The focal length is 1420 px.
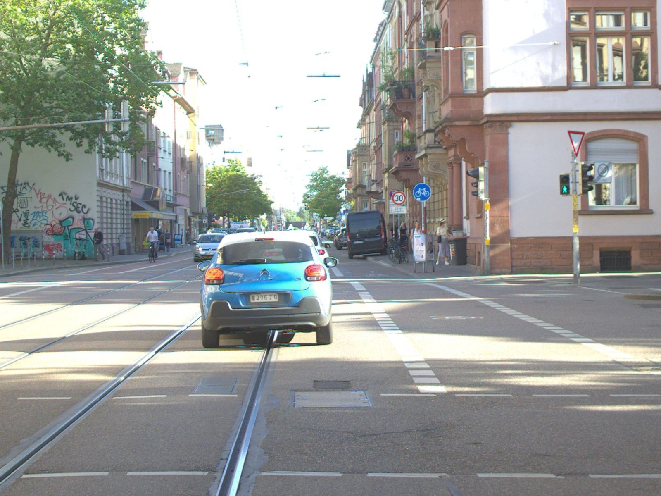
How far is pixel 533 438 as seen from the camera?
415 inches

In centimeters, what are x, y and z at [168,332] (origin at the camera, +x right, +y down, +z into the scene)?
(-242, 126, 2115)

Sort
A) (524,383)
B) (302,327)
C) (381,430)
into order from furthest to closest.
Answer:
1. (302,327)
2. (524,383)
3. (381,430)

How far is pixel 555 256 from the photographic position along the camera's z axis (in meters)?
43.5

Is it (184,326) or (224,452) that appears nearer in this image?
(224,452)

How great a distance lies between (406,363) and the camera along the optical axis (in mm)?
15868

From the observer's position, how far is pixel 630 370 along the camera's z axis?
1523 cm

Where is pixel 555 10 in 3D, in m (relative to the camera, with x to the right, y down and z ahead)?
(6.87, -7.22, 43.45)

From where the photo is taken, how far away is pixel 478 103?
45.1 meters

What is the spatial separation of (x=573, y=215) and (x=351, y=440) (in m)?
34.1

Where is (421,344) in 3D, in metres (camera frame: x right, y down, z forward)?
(1.16, 1.23, 18.12)

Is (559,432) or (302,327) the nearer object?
(559,432)

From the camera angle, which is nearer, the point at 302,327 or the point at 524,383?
the point at 524,383

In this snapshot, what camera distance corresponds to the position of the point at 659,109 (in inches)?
1713

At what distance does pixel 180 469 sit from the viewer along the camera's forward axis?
9.05 metres

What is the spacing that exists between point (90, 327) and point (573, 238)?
2390 cm

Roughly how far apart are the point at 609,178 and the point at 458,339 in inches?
834

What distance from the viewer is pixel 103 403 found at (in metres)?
12.8

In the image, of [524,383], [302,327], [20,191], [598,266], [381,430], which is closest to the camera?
[381,430]

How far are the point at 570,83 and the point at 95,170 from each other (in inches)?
1617

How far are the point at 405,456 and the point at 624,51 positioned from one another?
135 feet

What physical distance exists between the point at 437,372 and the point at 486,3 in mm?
31653

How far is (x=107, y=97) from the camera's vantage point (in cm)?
6940
